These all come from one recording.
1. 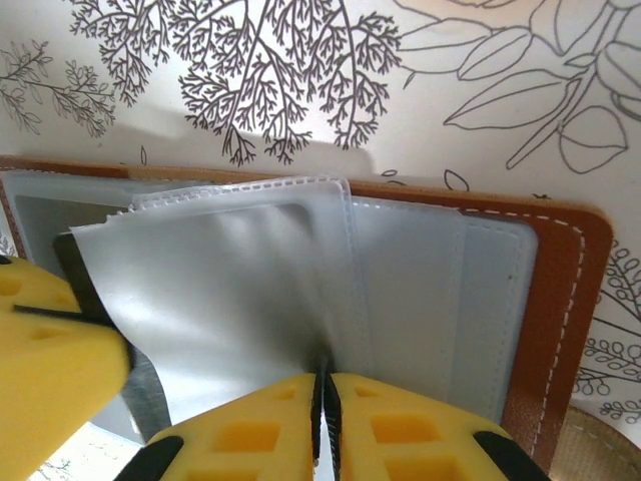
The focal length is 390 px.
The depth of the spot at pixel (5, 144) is 12.0cm.
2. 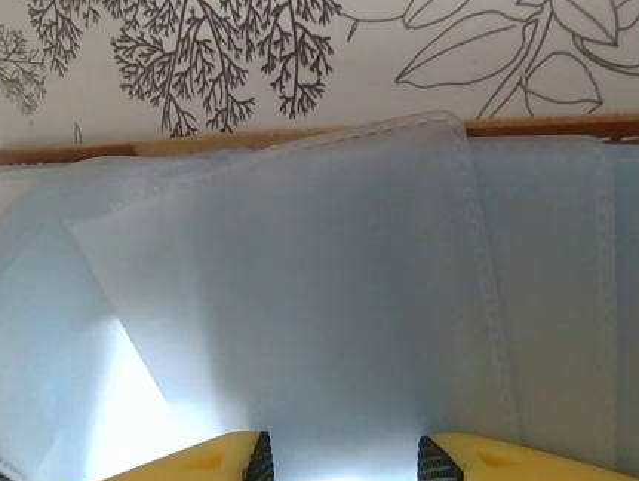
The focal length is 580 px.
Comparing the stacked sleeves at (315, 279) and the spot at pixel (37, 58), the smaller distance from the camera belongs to the stacked sleeves at (315, 279).
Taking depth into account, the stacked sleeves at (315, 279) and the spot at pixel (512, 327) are 2.9cm apart.
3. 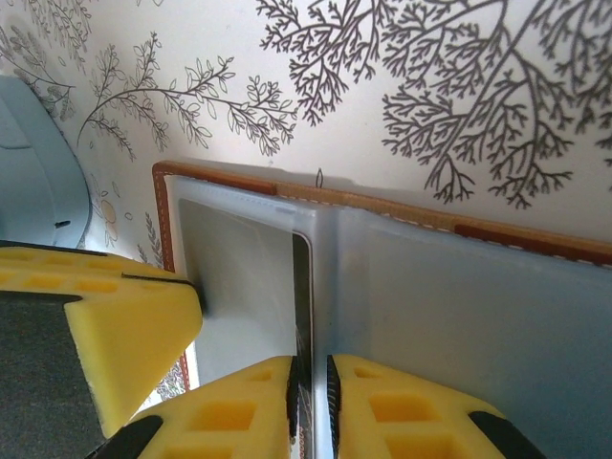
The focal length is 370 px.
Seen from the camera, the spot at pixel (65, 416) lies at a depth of 8.5cm.
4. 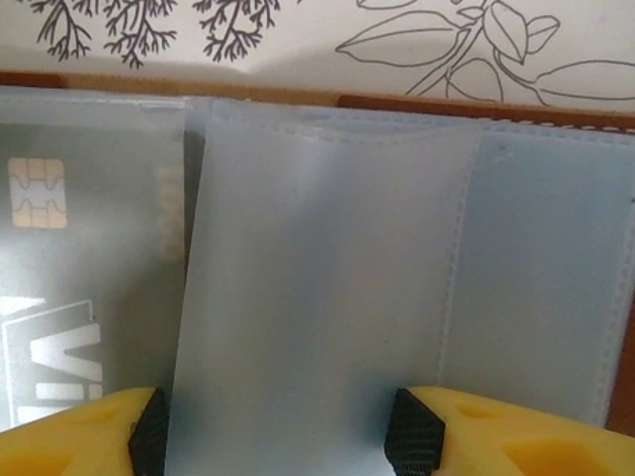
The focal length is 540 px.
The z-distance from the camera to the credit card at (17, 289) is 8.4cm.
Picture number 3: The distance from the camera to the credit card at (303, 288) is 9.2cm.
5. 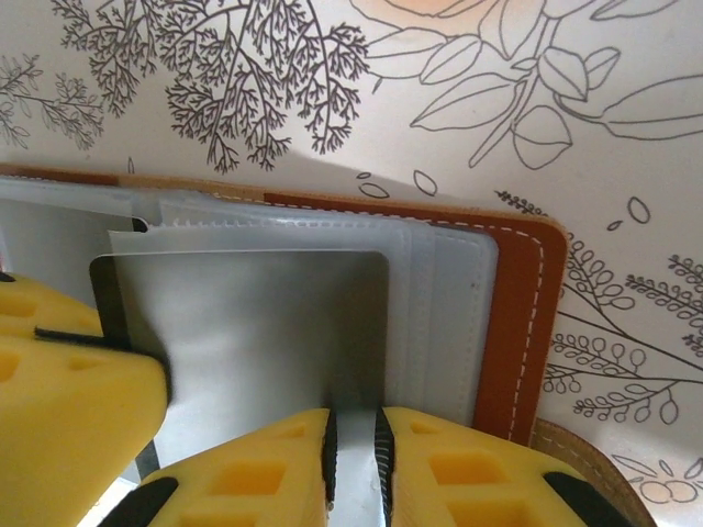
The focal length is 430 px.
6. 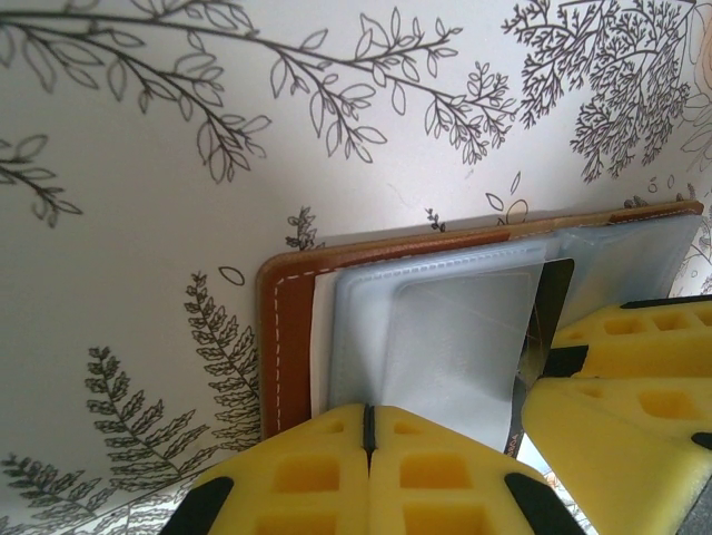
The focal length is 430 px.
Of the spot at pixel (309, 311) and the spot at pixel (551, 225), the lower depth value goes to the spot at pixel (309, 311).
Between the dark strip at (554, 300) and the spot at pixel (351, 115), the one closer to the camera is the spot at pixel (351, 115).
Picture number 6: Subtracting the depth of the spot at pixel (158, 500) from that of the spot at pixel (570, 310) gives 4.3cm.
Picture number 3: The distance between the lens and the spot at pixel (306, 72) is 7.9cm.
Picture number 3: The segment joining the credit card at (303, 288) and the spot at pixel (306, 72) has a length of 4.9cm.
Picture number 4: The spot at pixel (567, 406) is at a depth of 8.9cm.
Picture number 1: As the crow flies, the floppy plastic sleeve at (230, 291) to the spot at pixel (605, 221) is 7.0cm.
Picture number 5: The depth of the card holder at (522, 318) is 7.5cm.
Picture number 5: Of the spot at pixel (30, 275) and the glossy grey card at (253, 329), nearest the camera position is the glossy grey card at (253, 329).
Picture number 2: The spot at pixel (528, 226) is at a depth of 7.2cm.
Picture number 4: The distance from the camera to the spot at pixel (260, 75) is 8.3cm.
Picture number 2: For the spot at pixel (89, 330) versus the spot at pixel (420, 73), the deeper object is the spot at pixel (89, 330).
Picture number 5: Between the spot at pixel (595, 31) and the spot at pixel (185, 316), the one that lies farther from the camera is the spot at pixel (185, 316).
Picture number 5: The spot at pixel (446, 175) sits 7.7cm from the camera.
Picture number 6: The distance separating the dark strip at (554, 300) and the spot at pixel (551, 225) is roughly 2.0cm.
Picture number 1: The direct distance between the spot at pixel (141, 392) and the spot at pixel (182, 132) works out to 6.9cm.
